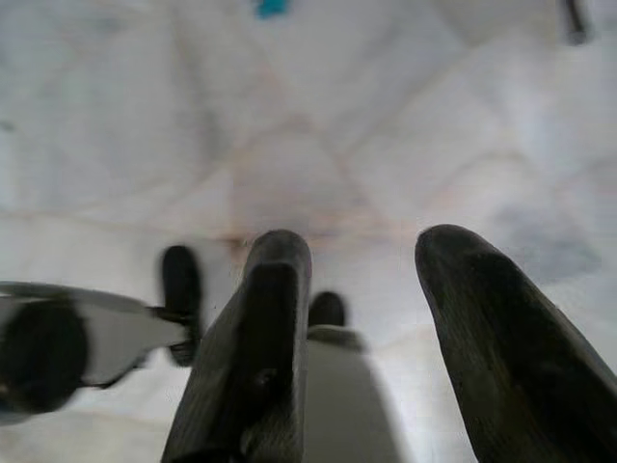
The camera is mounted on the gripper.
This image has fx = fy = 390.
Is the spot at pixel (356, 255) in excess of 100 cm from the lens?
no

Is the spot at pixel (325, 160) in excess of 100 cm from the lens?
no

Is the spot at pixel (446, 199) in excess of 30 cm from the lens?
yes

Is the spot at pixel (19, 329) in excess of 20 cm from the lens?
yes

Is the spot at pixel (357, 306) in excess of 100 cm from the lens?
no

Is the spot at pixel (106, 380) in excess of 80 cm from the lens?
no

